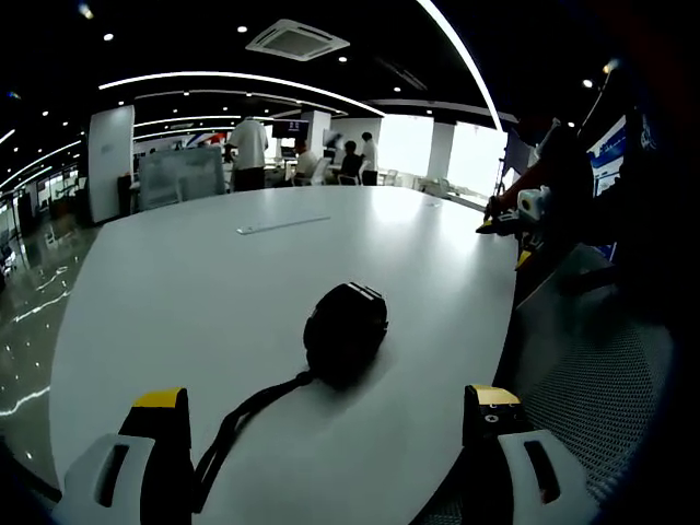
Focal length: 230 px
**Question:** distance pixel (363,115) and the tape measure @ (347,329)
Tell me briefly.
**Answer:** The distance of pixel (363,115) from the tape measure @ (347,329) is about 26.3 feet.

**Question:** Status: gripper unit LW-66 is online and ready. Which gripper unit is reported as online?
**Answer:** The gripper unit reported as online is LW-66.

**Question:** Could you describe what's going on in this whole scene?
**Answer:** A gripper's two yellow-tipped fingers reach over a pale table where a dark, rounded object with a strap is lying. Behind it is an open office with a dark ceiling, bright curved strip lights and large windows. Several people are gathered in the background.

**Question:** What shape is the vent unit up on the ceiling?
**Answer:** Roughly square

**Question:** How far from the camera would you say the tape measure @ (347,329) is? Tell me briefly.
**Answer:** The tape measure @ (347,329) appears at a camera distance of 0.7 feet.

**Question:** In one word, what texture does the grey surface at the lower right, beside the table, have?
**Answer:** Mesh

